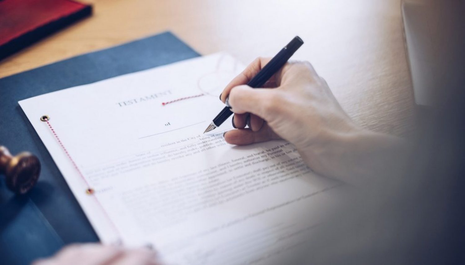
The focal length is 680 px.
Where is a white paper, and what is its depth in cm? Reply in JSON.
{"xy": [177, 167], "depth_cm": 57.4}
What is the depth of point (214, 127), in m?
0.624
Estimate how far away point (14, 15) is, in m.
0.763
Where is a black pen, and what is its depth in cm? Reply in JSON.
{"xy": [261, 78], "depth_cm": 61.3}
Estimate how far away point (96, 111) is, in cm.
64.1
